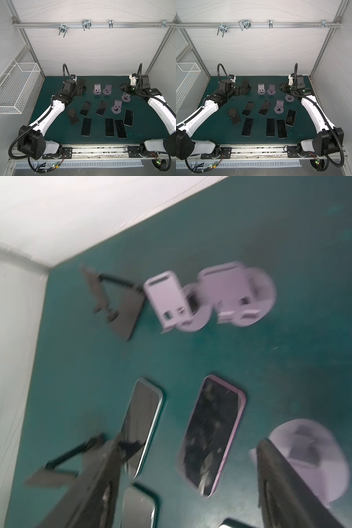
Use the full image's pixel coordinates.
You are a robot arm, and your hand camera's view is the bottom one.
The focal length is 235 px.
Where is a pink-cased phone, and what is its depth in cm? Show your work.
Pixel: (210, 432)
Opposite edges: (192, 485), (228, 382)
Size in the image = √((228 − 192)² + (485 − 382)²) = 109 px
Real size ≈ 15.2 cm
Distance = focal length × real size / size in the image = 235 × 15.2 / 109 = 32.8 cm
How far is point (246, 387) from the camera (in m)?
0.336
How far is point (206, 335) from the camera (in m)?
0.394
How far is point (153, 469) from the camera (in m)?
0.394
